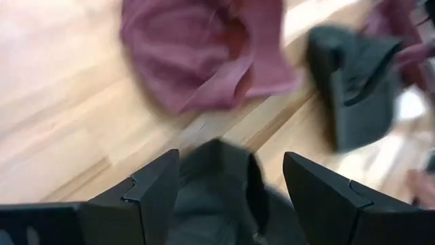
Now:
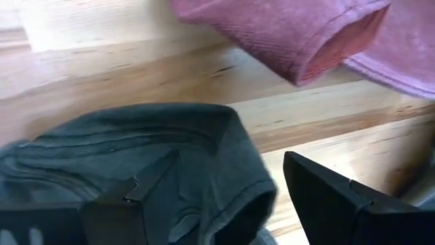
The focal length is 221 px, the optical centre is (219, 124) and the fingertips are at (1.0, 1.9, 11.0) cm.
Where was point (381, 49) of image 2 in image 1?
[259, 82]
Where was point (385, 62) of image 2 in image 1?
[264, 86]
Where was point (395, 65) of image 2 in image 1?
[269, 85]
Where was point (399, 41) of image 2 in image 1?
[265, 75]
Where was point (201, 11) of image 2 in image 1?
[186, 104]
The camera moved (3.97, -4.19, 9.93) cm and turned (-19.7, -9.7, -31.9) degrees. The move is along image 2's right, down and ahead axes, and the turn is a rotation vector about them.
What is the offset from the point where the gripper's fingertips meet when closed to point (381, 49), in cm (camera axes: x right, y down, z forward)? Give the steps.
Same point in image 1: (259, 82)
Lens distortion: small
Corrected for the turn = (259, 82) rotated by (19.7, 9.7, 31.9) degrees = (347, 39)
Parallax in x = 347 - 381 = -34 px
Pixels from centre = 347 - 219 = 128 px
Depth = (focal length × move right - pixels from centre × move ahead) / parallax = (221 × 3.97 - 128 × 9.93) / (-34) = (877.37 - 1271.04) / (-34) = -393.67 / (-34) = 11.6 cm
Right of the camera ≈ 8.7 cm
Down from the camera ≈ -4.0 cm
Offset = (right, down, depth) - fingertips = (8.7, -4.0, 11.6) - (1.0, 1.9, 11.0) = (7.7, -5.9, 0.6) cm
Would closing now pinch that exact spot? no
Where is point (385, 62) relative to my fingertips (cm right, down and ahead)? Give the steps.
Same point in image 1: (264, 86)
Lens distortion: small
Corrected for the turn = (264, 86) rotated by (19.7, 9.7, 31.9) degrees = (349, 47)
Parallax in x = 349 - 385 = -36 px
Pixels from centre = 349 - 219 = 130 px
Depth = (focal length × move right - pixels from centre × move ahead) / parallax = (221 × 3.97 - 130 × 9.93) / (-36) = (877.37 - 1290.9) / (-36) = -413.53 / (-36) = 11.5 cm
Right of the camera ≈ 8.8 cm
Down from the camera ≈ -3.3 cm
Offset = (right, down, depth) - fingertips = (8.8, -3.3, 11.5) - (1.0, 1.9, 11.0) = (7.8, -5.2, 0.5) cm
Would closing now pinch that exact spot? no
